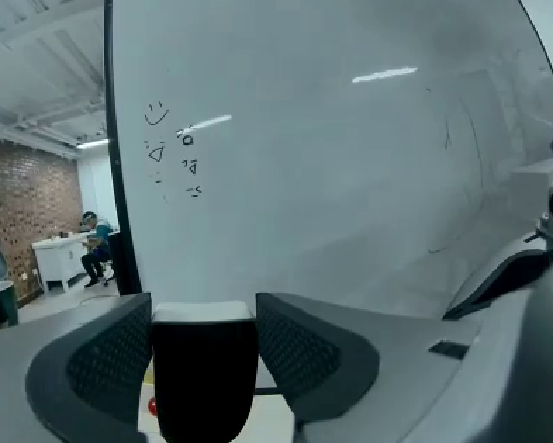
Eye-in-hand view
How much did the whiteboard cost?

The photo can't tell me that.

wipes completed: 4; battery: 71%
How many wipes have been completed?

4 wipes

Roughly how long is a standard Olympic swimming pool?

About 50 metres

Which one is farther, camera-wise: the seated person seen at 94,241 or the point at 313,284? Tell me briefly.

It's the seated person seen at 94,241.

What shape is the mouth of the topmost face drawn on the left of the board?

It is a curved line, like a smile.

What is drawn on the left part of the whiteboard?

There are several small, simple faces drawn in dark marker.

